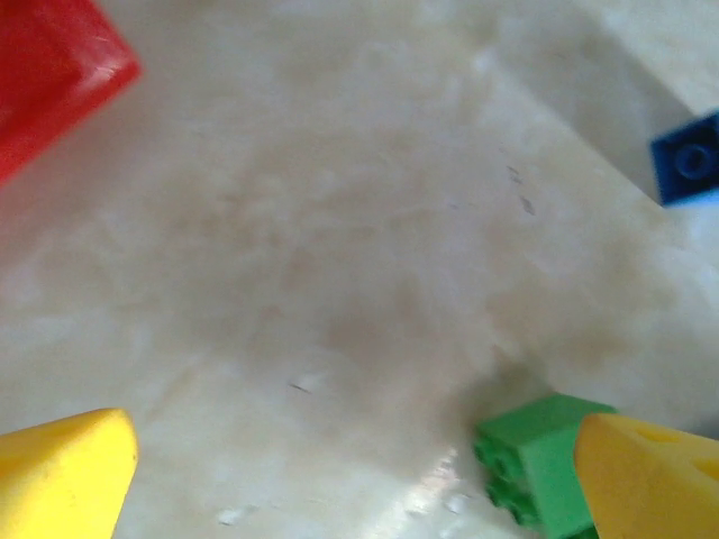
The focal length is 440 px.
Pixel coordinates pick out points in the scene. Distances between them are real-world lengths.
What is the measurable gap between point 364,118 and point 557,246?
97 millimetres

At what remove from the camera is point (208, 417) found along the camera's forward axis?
153 millimetres

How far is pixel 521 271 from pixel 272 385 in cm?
10.9

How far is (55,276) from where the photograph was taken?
0.490 feet

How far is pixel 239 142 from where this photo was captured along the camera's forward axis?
16.6 centimetres

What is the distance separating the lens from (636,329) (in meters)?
0.188

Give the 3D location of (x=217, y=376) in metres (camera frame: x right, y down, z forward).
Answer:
(-0.047, 0.036, 0.155)

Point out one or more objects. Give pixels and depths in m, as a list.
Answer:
- green lego (537, 450): 0.141 m
- blue lego (686, 166): 0.186 m

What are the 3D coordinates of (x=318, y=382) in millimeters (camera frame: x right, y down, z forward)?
(-12, 40, 162)

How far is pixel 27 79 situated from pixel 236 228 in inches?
2.87

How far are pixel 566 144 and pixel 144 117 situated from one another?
0.568 feet

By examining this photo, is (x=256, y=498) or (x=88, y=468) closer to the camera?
(x=88, y=468)

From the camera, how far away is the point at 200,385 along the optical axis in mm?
154

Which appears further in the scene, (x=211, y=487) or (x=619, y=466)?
(x=211, y=487)

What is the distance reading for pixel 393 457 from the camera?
0.163 meters

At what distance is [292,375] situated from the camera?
16.0 cm

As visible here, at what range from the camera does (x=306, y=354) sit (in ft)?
0.531

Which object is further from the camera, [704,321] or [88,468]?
[704,321]
